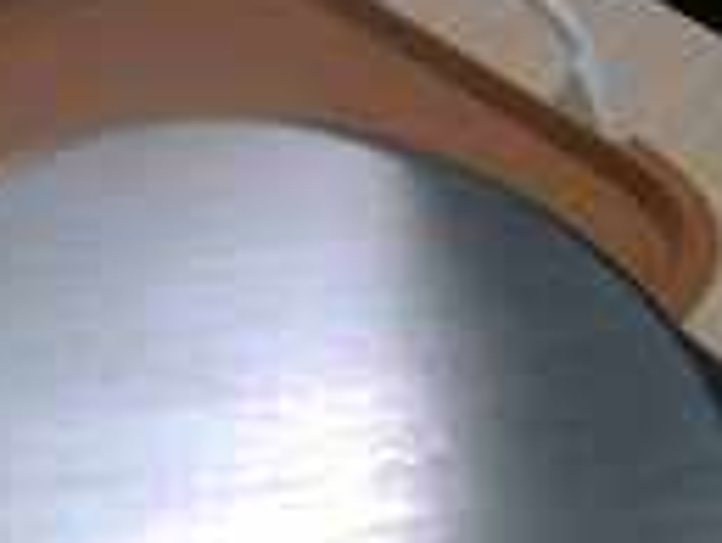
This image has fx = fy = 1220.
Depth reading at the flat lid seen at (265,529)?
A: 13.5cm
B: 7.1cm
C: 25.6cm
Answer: B
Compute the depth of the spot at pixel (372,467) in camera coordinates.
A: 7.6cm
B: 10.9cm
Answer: A
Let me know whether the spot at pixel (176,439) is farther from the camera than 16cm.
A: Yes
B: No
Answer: B
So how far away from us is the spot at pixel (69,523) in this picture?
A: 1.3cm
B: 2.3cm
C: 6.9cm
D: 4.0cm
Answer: C
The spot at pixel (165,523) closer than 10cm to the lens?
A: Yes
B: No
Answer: A
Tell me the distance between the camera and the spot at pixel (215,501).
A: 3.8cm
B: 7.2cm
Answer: B
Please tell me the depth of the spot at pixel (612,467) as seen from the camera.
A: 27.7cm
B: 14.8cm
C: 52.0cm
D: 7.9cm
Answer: D
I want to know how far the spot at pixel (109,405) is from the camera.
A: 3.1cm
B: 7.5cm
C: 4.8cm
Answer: B
